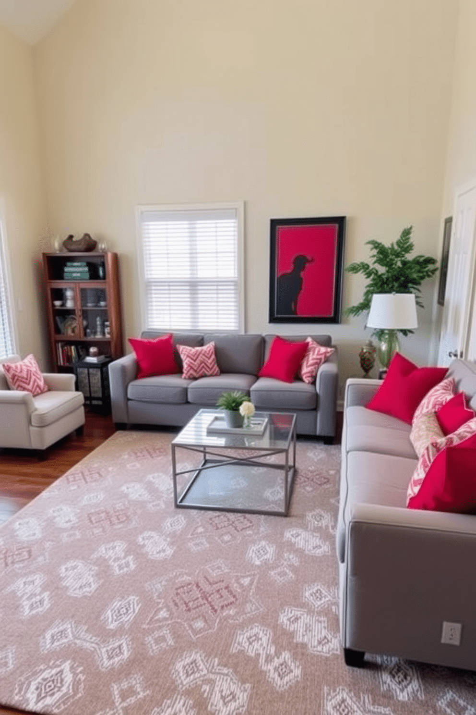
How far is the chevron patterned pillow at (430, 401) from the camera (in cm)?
271.3
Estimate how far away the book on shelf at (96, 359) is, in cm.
468.9
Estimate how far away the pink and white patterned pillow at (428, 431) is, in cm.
238.1
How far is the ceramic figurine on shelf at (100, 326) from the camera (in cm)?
492.2
